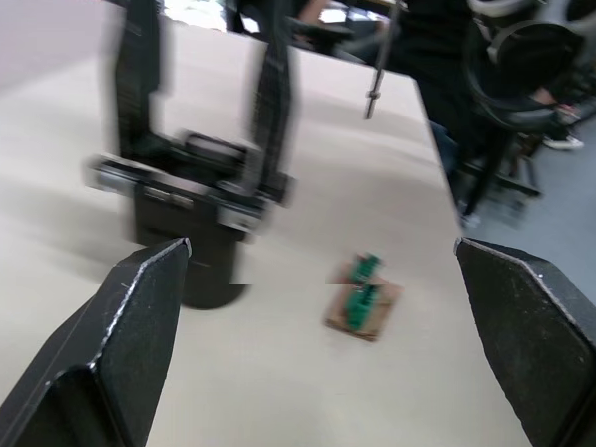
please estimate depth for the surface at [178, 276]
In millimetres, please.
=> The surface at [178, 276] sits about 92 mm away.
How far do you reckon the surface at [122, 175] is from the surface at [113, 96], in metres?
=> Just about 0.032 m.
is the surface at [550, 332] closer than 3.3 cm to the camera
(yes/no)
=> No
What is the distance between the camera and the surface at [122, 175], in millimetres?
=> The surface at [122, 175] sits about 165 mm away.
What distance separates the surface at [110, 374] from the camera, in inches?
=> I'd estimate 2.3 in.
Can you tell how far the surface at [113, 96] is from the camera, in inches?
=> Its depth is about 6.2 in.
